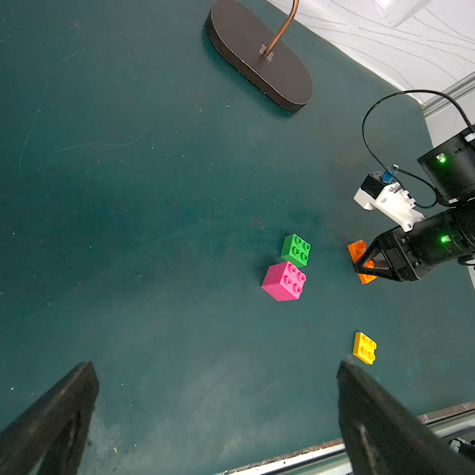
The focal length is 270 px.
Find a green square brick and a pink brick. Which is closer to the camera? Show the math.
Green square brick: at (295, 249), depth ≈ 35.6 cm
Pink brick: at (285, 279), depth ≈ 31.0 cm
Depths: 31.0 < 35.6
Closer to the camera: pink brick
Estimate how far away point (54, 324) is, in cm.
22.9
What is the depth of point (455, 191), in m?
0.292
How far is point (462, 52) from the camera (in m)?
0.637
